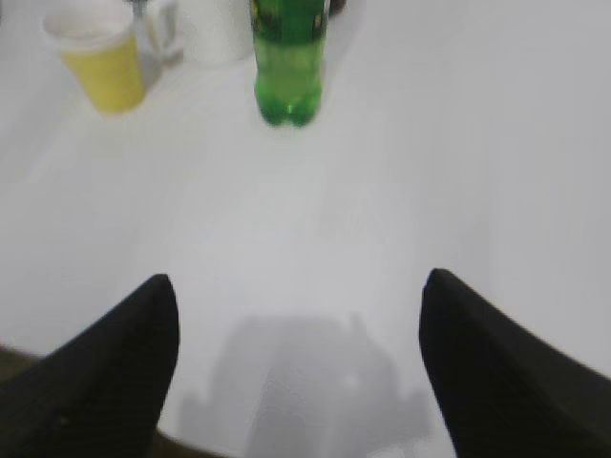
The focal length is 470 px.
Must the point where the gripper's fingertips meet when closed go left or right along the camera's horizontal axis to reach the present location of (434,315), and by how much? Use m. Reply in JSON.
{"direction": "right", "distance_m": 0.031}

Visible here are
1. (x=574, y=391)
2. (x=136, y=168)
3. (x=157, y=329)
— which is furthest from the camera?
(x=136, y=168)

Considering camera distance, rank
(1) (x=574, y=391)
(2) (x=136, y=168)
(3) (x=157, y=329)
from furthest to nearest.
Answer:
(2) (x=136, y=168) → (3) (x=157, y=329) → (1) (x=574, y=391)

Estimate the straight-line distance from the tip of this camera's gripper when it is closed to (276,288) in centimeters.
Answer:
17.5

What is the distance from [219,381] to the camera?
0.861 ft

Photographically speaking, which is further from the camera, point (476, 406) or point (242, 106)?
point (242, 106)

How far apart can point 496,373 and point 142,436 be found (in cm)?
7.1

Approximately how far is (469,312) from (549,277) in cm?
23.9

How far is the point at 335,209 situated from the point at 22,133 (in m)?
0.250

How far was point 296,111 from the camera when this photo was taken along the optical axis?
0.355m

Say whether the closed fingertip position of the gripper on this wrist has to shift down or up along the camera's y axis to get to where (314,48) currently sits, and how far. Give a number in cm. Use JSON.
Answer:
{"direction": "up", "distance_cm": 13.6}

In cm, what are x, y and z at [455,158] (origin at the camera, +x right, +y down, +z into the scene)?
(11.2, -4.0, 35.4)

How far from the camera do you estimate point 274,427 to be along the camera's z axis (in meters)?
0.250

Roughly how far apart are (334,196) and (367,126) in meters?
0.074

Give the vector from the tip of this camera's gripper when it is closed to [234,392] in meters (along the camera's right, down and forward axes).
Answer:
(-0.039, 0.074, 0.138)

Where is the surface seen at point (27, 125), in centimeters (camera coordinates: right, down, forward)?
(-21.9, -6.7, 37.0)

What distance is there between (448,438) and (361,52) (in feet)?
1.040

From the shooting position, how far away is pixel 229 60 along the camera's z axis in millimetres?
407

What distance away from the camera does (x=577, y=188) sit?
1.112 ft

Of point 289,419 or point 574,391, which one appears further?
point 289,419

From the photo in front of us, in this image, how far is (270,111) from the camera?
1.169ft

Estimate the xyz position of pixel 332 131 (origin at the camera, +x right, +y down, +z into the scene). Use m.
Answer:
(0.020, -0.064, 0.369)

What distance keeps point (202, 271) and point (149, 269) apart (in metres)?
0.034

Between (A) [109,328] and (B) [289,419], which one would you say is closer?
(A) [109,328]

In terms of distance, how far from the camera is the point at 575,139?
0.365 metres

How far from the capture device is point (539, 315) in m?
0.286

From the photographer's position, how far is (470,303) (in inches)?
3.89
